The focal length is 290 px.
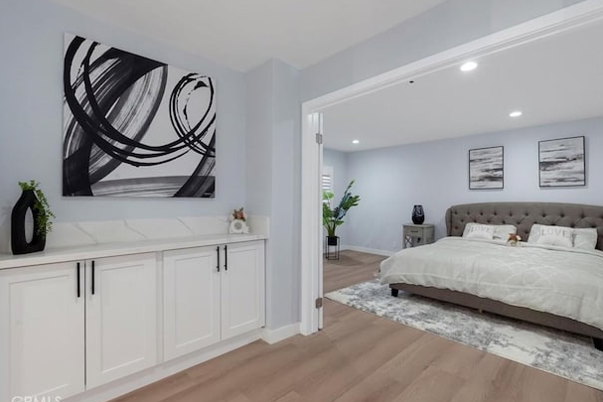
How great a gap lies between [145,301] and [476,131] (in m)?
5.55

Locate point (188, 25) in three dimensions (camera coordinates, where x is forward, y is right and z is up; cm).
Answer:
(205, -82, 127)

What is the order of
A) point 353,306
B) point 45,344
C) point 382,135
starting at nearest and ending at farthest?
point 45,344, point 353,306, point 382,135

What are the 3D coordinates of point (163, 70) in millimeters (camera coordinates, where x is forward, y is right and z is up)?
(2264, -1106, 1040)

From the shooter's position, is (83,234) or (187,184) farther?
(187,184)

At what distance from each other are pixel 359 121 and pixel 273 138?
2400 mm

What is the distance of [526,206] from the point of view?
15.5 ft

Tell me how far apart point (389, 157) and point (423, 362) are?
4923mm

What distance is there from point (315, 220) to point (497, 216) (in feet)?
12.9

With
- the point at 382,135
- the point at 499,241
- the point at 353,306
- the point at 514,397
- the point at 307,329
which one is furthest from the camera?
the point at 382,135

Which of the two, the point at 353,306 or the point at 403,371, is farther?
the point at 353,306

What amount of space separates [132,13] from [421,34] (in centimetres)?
195

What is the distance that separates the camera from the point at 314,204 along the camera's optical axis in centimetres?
271

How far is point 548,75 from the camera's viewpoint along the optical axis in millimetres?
2882

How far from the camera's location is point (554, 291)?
2599 mm

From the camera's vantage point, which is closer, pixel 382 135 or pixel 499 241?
pixel 499 241

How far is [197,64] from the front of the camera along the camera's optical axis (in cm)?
248

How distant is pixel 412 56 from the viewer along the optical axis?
1.95 meters

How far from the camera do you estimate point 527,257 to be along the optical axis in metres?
3.28

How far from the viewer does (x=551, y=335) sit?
267 centimetres

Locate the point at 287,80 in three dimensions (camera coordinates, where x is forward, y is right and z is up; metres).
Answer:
(2.64, -0.13, 1.11)

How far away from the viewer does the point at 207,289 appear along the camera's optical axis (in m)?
2.15

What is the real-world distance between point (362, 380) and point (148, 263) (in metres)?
1.63
